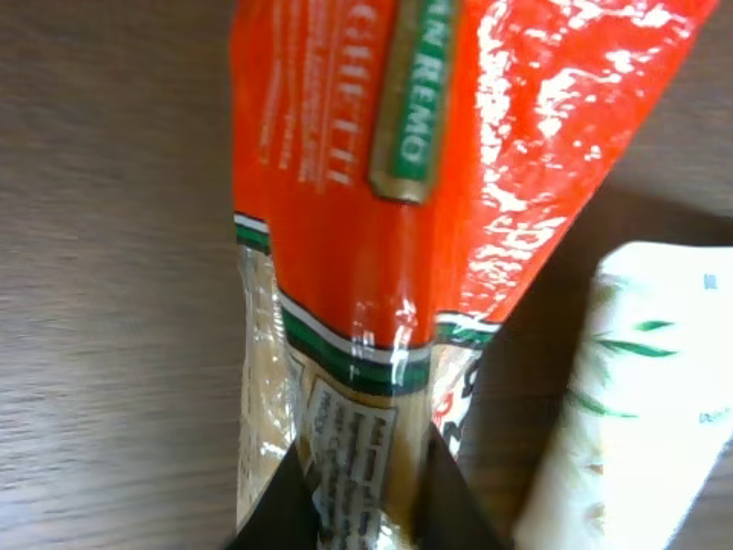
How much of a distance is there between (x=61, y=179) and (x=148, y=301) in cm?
3.7

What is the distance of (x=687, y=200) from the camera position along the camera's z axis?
0.136 m

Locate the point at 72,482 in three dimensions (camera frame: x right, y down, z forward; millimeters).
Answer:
(-92, 65, 155)

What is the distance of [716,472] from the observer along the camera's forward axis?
0.560 feet

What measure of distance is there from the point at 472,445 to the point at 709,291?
82 mm

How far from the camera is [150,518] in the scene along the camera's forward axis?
0.162 metres

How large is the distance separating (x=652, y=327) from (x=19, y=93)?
169mm

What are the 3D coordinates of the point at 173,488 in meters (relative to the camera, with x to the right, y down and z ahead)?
(-0.062, 0.068, 0.159)

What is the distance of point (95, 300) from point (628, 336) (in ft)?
0.475

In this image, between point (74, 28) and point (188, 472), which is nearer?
point (74, 28)

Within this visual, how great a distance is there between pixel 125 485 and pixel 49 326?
0.057 metres

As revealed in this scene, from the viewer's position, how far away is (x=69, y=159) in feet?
0.403

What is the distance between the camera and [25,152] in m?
0.122

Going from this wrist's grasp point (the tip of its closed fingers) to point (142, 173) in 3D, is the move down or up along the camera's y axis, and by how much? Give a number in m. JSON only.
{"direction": "up", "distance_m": 0.059}

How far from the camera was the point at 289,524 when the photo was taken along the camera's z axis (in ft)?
0.204

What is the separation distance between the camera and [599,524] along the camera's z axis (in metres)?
0.153

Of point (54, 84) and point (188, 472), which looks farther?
point (188, 472)

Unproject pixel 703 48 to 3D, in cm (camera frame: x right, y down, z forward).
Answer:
(8.5, -5.7, 12.2)

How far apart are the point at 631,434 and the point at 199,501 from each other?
0.445 ft

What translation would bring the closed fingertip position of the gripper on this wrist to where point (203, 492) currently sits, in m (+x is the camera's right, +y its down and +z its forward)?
(-0.053, 0.037, 0.065)

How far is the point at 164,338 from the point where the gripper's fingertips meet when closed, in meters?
0.075

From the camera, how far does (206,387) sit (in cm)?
14.7

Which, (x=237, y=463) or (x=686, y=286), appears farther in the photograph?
(x=237, y=463)

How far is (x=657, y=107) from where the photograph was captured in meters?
0.126

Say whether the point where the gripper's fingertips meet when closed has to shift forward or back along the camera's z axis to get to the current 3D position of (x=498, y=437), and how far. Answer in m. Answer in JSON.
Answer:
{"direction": "forward", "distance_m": 0.064}
